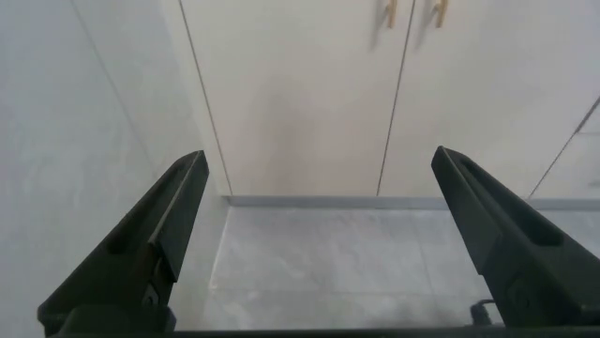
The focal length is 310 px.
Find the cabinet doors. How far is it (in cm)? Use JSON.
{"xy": [300, 84], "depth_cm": 59.4}
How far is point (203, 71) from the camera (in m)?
0.59
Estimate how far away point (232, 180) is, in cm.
78.9
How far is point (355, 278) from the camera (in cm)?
76.5
